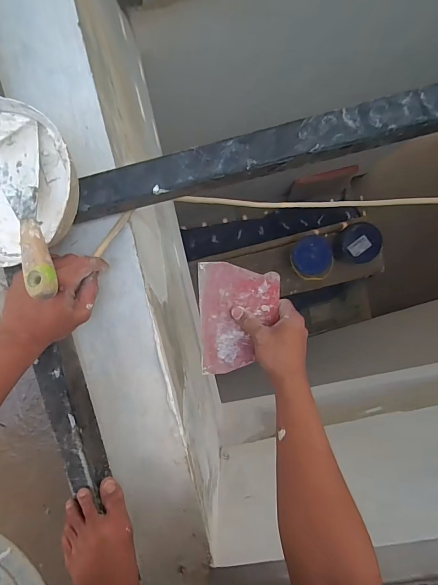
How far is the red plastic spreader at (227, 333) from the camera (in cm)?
53.9
